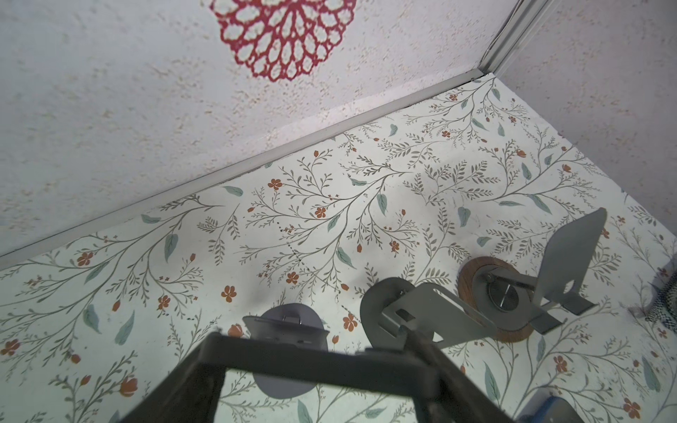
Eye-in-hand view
Report the point-to-point distance between pixel (446, 93) and pixel (220, 304).
[a] 47.2 centimetres
[b] 23.8 centimetres
[c] 12.0 centimetres
[d] 93.5 centimetres
Answer:
a
What's the distance from my viewpoint to pixel (462, 126)?
[a] 18.5 centimetres
[b] 38.9 centimetres
Answer:
b
distance camera pixel (111, 39)
[a] 18.6 centimetres
[b] 32.5 centimetres
Answer:
a
Tell me: pixel (514, 135) or pixel (220, 304), which is nearer the camera?
[a] pixel (514, 135)
[b] pixel (220, 304)
Answer:
b
camera to pixel (234, 86) longer than camera to pixel (446, 93)?
[a] No
[b] Yes
Answer:
a
